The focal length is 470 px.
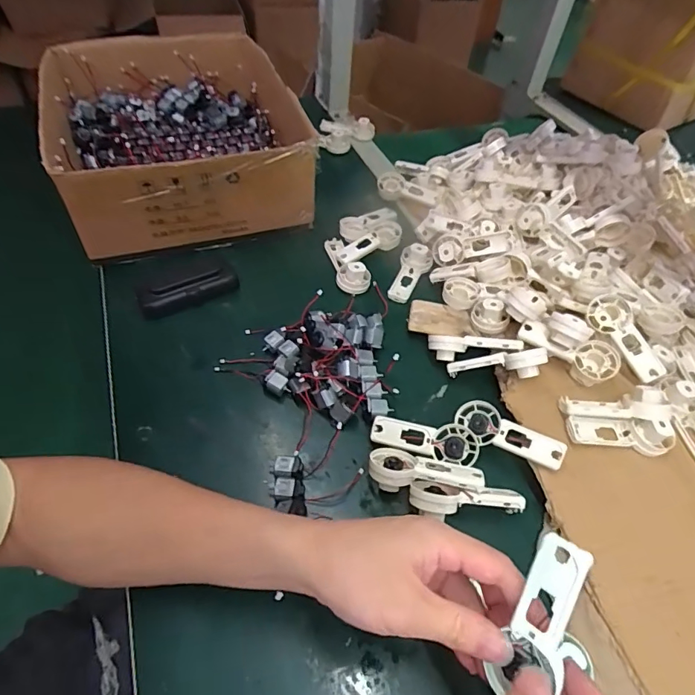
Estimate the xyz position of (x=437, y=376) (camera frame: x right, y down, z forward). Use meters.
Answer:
(0.093, 0.030, 0.485)

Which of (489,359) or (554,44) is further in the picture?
(554,44)

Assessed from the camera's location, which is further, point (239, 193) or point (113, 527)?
point (239, 193)

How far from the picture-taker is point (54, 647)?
0.438m

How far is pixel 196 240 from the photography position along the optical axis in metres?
0.574

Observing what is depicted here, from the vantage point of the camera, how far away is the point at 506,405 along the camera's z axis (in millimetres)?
435

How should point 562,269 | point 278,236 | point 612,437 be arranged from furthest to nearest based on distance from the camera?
point 278,236 > point 562,269 > point 612,437

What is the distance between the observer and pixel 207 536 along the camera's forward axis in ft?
0.954

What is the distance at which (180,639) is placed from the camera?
1.060 ft

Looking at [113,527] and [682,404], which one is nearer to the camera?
[113,527]

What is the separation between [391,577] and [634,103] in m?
1.066

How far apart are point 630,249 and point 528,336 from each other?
217 millimetres

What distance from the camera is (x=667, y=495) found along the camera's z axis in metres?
0.395

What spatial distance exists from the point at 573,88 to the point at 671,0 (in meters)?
0.236

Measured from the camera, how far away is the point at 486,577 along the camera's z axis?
0.266 meters

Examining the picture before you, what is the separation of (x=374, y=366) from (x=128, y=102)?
22.29 inches

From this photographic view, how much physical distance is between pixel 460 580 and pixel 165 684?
206 mm

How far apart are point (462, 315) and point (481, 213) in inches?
6.67

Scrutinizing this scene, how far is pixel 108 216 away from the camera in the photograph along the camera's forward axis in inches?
20.13

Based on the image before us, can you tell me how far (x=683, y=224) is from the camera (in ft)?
1.987

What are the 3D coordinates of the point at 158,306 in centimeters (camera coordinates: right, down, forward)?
(-20.6, -4.4, 51.0)

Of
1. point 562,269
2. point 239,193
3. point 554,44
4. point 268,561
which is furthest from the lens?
point 554,44

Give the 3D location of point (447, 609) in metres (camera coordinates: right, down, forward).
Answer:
(0.055, 0.143, 0.256)
